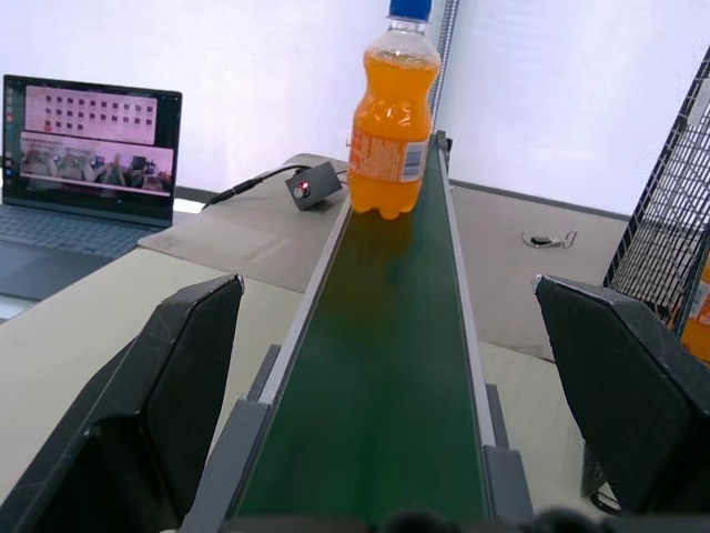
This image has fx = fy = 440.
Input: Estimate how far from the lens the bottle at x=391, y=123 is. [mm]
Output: 314 millimeters.
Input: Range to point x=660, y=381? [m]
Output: 0.06 meters.
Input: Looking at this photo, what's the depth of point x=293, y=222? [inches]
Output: 20 inches.
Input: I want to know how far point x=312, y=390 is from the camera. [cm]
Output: 18 centimeters.
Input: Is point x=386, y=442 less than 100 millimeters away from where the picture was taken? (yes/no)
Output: No.
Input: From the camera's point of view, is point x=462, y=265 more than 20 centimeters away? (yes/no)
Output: Yes.
